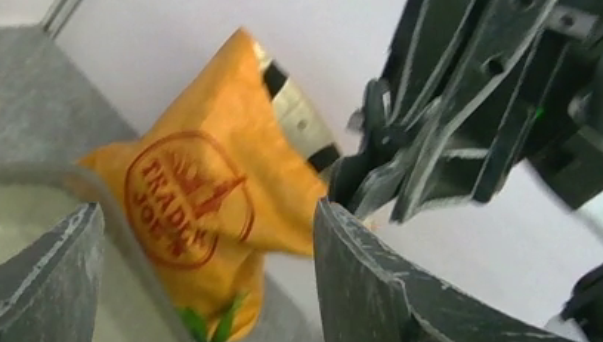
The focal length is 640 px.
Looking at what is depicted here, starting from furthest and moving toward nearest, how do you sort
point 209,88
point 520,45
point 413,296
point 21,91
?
point 21,91 → point 209,88 → point 520,45 → point 413,296

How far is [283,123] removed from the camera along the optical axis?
88.0 centimetres

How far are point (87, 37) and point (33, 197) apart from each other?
18.16 inches

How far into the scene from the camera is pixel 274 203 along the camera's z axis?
702 millimetres

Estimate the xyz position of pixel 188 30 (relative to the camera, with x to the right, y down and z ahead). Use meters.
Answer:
(-0.178, -0.220, 0.976)

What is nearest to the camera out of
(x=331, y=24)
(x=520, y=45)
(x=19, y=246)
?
(x=520, y=45)

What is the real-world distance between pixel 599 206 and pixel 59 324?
413 mm

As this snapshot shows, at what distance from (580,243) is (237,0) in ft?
1.909

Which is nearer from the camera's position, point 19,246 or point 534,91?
point 534,91

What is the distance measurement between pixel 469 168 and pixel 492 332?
0.757 ft

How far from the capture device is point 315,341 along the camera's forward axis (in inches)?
37.16

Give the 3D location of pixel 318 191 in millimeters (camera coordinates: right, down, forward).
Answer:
(16, 22, 713)

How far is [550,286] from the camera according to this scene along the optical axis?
3.063ft

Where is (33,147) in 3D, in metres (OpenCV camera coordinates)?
(-0.343, -0.030, 0.778)

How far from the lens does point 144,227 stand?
695 millimetres

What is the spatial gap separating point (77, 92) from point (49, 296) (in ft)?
2.963

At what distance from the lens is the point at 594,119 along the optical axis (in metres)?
0.399

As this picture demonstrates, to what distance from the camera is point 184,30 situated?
0.978 metres

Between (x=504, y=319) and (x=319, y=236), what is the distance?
0.059 metres

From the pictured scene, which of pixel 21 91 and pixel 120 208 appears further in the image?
pixel 21 91

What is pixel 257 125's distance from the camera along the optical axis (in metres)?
0.734

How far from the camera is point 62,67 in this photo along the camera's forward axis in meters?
0.955
